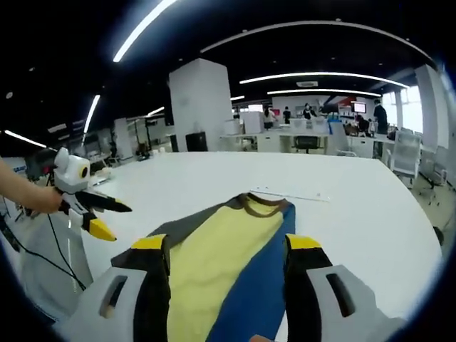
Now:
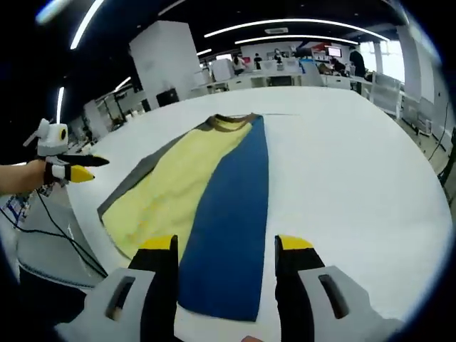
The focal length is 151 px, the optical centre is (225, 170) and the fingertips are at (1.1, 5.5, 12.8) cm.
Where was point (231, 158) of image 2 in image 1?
[261, 257]
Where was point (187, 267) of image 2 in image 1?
out of view
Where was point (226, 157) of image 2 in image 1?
[256, 256]
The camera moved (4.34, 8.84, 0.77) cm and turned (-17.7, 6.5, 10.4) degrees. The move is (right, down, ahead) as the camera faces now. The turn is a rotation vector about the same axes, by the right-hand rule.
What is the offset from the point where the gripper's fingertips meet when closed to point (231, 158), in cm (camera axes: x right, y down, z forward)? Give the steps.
Match in image 1: (261, 257)
Lens distortion: too large to triangulate
Depth by eye ≈ 26.3 cm
Right of the camera = (x − centre x) × depth ÷ focal length = (231 − 225) × 26.3 ÷ 151 = 1.0 cm
Down from the camera = (y − centre y) × depth ÷ focal length = (158 − 170) × 26.3 ÷ 151 = -2.1 cm
Offset = (right, down, depth) − fingertips = (1.0, -2.1, 26.3) − (1.1, 5.5, 12.8) = (-0.1, -7.6, 13.5) cm
Between the fingers? no
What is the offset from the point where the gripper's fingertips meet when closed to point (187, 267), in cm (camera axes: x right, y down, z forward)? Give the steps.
Match in image 1: out of view, so can't triangulate
Depth by eye ≈ 13.4 cm
Right of the camera ≈ -4.2 cm
Down from the camera ≈ 10.4 cm
Offset = (right, down, depth) − fingertips = (-4.2, 10.4, 13.4) − (1.1, 5.5, 12.8) = (-5.3, 4.9, 0.6) cm
Between the fingers? no
